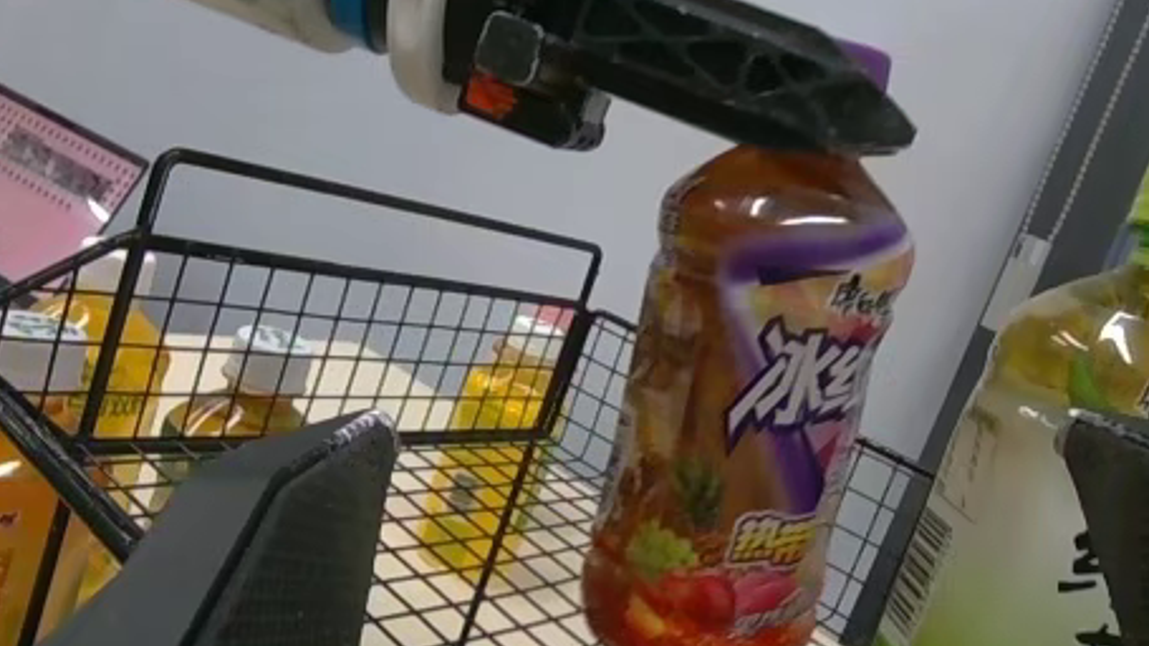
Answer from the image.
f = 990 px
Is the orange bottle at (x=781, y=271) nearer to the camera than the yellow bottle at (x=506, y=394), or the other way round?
The orange bottle is nearer the lens.

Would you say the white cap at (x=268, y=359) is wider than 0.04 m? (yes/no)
No

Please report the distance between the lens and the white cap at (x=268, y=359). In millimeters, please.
Looks like 364 mm.

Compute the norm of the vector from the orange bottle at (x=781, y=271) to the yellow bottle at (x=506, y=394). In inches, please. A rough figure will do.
That's roughly 14 in.

